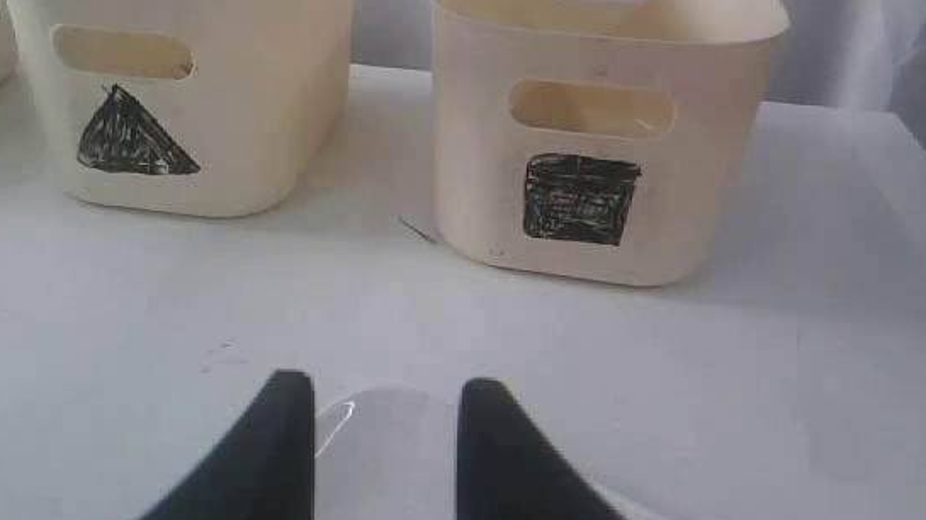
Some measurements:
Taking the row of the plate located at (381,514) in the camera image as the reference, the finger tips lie above it.
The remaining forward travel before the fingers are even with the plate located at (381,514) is 7 in.
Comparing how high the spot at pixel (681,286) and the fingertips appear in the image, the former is higher.
